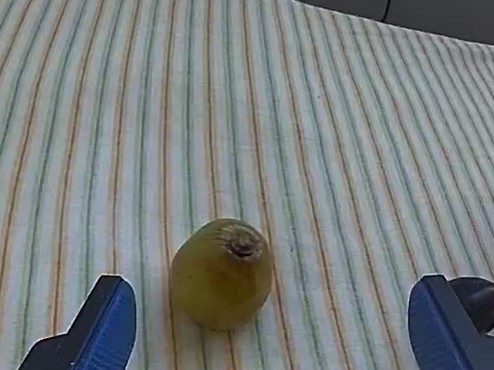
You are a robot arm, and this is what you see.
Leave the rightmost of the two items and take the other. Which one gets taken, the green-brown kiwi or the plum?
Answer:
the green-brown kiwi
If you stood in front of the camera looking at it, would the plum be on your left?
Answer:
yes
